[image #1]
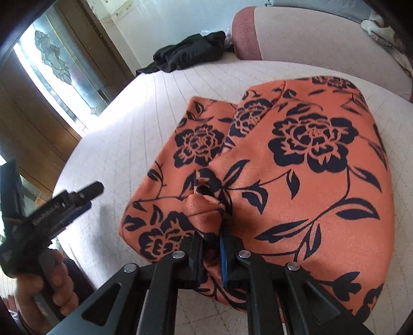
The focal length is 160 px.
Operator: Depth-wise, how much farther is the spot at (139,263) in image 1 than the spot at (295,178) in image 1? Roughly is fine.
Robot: 4 centimeters
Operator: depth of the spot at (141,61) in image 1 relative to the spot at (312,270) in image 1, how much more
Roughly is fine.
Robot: 81 centimeters
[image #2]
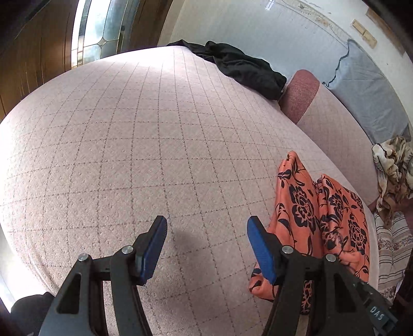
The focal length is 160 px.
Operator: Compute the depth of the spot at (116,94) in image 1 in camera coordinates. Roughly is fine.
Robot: 86 centimeters
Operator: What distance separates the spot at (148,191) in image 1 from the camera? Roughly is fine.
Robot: 17 centimeters
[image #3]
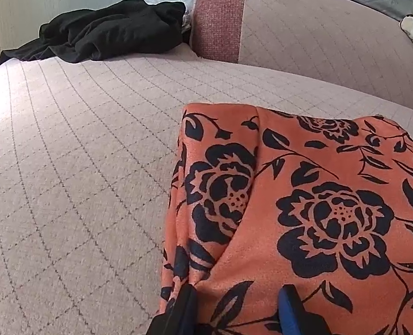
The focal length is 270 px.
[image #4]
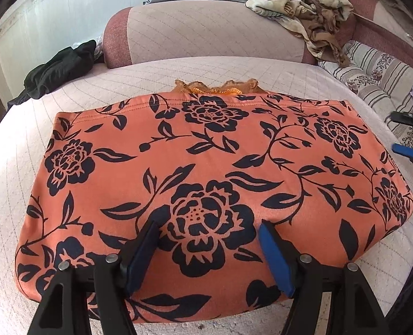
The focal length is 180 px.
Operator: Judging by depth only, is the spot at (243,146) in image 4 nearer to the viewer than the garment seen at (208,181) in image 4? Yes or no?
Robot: no
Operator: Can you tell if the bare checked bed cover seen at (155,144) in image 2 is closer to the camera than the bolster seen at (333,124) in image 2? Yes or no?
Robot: yes
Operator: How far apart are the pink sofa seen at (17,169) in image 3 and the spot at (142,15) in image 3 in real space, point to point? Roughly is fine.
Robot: 38 centimeters
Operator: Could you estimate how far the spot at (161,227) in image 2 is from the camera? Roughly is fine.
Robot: 11 centimeters
